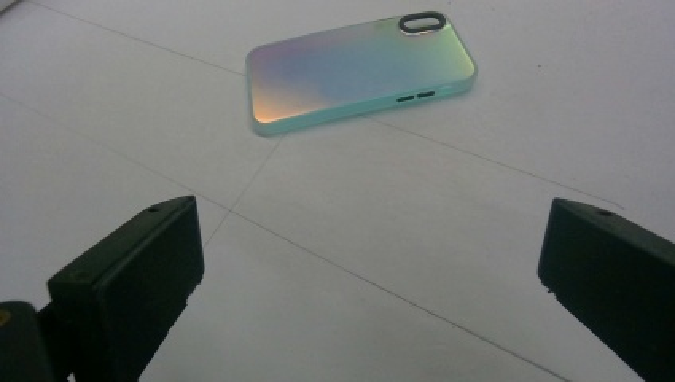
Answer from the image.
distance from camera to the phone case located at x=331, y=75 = 236 millimeters.
